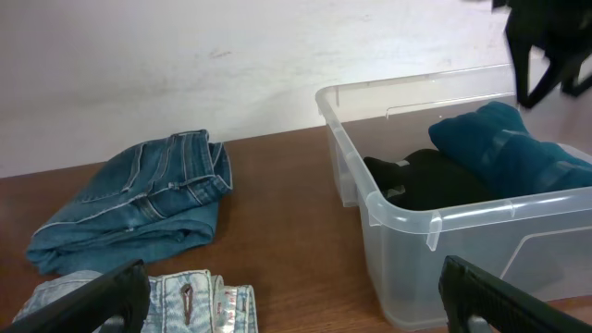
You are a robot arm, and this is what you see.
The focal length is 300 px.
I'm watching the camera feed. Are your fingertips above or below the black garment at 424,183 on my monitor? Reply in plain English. The fingertips appear below the black garment at 424,183 in the picture.
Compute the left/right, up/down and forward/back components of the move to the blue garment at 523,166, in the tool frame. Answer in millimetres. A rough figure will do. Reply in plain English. In the end effector's own frame, reaching the blue garment at 523,166 takes a move of 232 mm to the right, 61 mm down and 205 mm forward.
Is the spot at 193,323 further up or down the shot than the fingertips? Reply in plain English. In the shot, the spot at 193,323 appears further down.
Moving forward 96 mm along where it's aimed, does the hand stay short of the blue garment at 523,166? Yep.
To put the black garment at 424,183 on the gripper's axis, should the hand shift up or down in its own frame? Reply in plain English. To aim directly at the black garment at 424,183, the end effector must shift, in its own frame, down.
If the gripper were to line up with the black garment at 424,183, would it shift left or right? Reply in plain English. With the gripper as reference, the black garment at 424,183 sits to the right.
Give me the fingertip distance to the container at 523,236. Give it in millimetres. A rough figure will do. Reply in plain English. Measured from the fingertips, the container is 172 mm away.
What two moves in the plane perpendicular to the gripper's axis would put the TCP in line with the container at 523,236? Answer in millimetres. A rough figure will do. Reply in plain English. In the gripper's frame, pointing the fingers straight at the container at 523,236 calls for a shift of 144 mm to the right and 50 mm down.
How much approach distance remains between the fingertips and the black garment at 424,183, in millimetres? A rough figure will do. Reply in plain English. In the pointing direction, the distance still to close between the jaws and the black garment at 424,183 is 202 mm.
